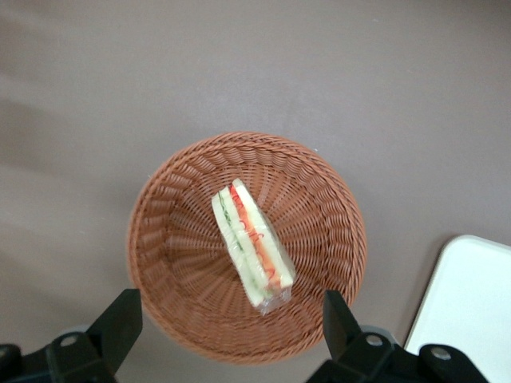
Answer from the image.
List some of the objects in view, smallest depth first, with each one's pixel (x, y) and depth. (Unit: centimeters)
wrapped sandwich: [267, 273]; 31.1 cm
brown wicker basket: [180, 263]; 42.0 cm
white rectangular tray: [465, 306]; 43.8 cm

